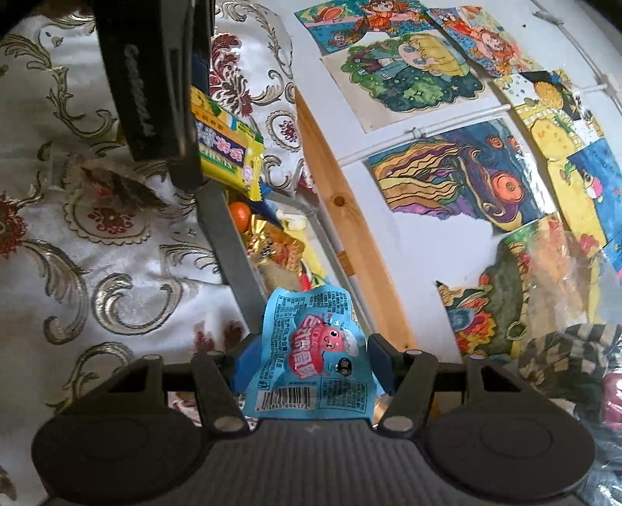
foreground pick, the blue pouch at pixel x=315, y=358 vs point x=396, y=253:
the blue pouch at pixel x=315, y=358
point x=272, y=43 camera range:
32.8 centimeters
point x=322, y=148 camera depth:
50.7 centimeters
